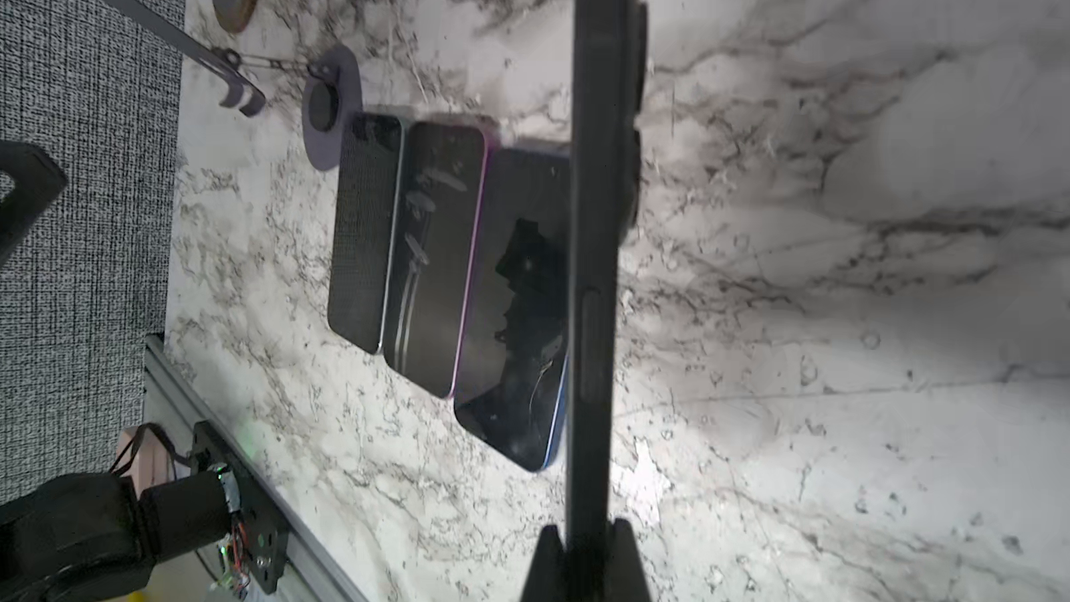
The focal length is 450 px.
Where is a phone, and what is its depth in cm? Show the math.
Location: (508, 397)
Edge pixels: (506, 456), (522, 148)
Size in pixels = √((522 - 506)² + (456 - 148)²) = 308 px
Physical size ≈ 14.8 cm
Distance = focal length · physical size / size in pixels = 450 · 14.8 / 308 = 21.6 cm
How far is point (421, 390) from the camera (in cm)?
28.6
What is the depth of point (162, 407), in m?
0.578
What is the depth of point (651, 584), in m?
0.199
